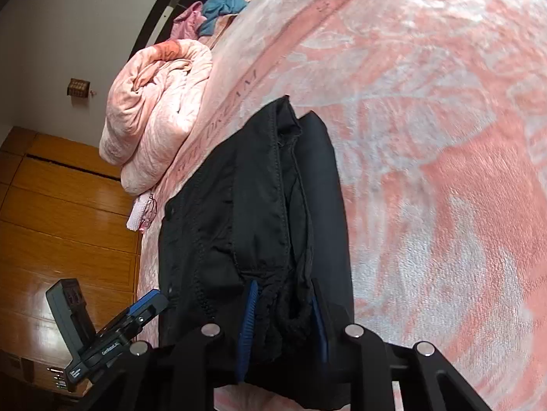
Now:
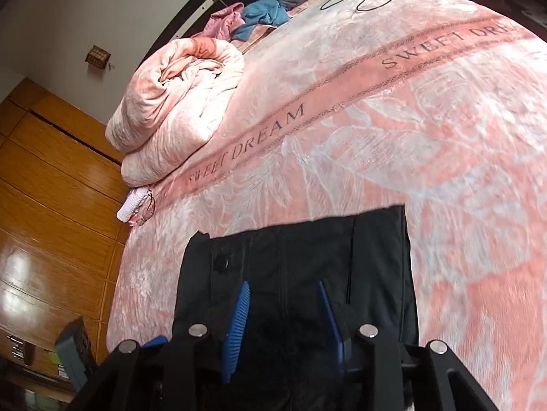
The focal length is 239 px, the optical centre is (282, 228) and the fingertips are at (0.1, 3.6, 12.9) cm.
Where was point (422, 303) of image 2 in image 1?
[374, 203]
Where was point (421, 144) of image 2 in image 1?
[351, 57]
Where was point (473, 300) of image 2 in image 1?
[436, 183]
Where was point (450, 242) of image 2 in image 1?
[392, 130]
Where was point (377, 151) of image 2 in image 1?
[313, 79]
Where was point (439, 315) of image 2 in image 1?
[397, 213]
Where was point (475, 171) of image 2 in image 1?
[407, 58]
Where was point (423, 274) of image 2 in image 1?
[368, 172]
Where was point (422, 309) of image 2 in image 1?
[375, 210]
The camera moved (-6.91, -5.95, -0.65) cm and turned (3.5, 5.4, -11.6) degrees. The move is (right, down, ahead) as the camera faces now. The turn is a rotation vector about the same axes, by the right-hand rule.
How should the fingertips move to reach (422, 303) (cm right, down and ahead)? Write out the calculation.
Same point in image 1: (374, 203)
Lens distortion: too large to triangulate
Estimated depth ~ 17.0 cm
Right of the camera ~ 11.9 cm
Down from the camera ~ 6.4 cm
Offset = (right, down, depth) - fingertips = (11.9, 6.4, 17.0) - (0.1, 3.6, 12.9) = (11.8, 2.8, 4.1) cm
If I closed now, would that point be between the fingertips? no
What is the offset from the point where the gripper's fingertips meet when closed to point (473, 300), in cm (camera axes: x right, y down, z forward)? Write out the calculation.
Same point in image 1: (436, 183)
Lens distortion: too large to triangulate
Estimated depth ~ 14.0 cm
Right of the camera ~ 15.5 cm
Down from the camera ~ 5.8 cm
Offset = (right, down, depth) - fingertips = (15.5, 5.8, 14.0) - (0.1, 3.6, 12.9) = (15.4, 2.2, 1.1) cm
If I closed now, would that point be between the fingertips? no
